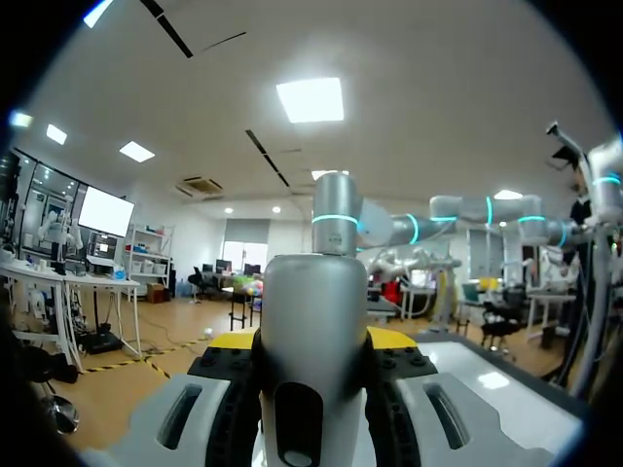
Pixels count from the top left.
What's the depth of the spot at (152, 320) in this frame (centimetres)?
Answer:
220
What's the depth of the spot at (341, 124) in this frame (centimetres)?
Answer:
209
What's the depth of the spot at (477, 278) in this frame (centimetres)?
Answer:
441
